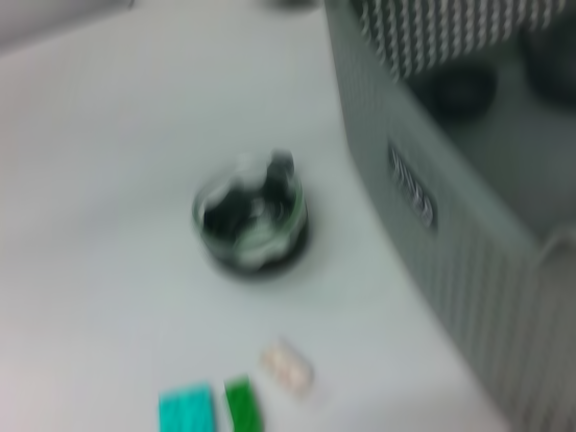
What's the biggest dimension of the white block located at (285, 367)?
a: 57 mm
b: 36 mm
b
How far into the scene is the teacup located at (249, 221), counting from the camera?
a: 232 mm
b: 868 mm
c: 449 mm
c
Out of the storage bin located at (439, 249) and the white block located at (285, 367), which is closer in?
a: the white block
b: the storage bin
b
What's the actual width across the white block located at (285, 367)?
16 mm
